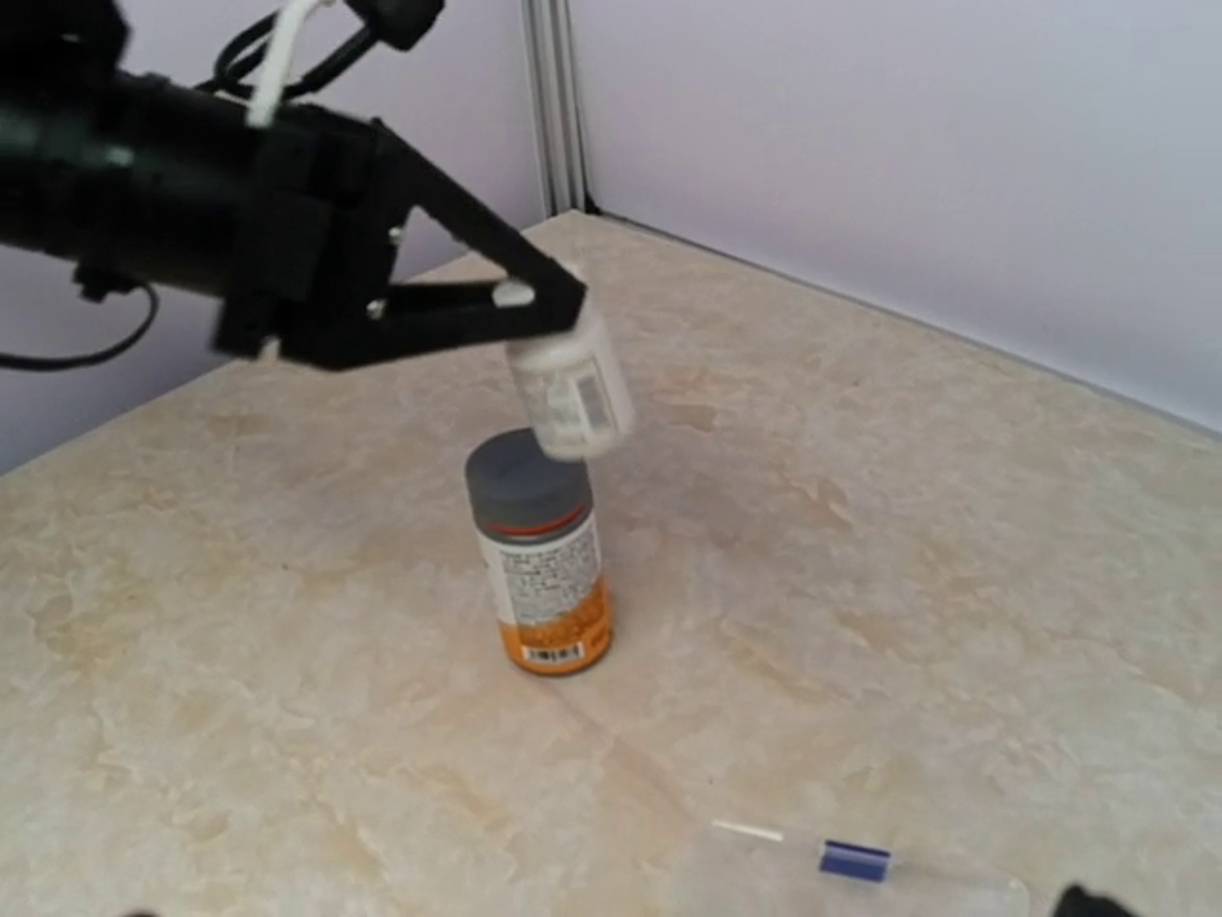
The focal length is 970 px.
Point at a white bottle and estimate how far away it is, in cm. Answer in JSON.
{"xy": [569, 383], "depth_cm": 30.5}
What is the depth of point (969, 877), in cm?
34.4
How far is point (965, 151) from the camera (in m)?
0.636
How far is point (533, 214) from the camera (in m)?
0.970
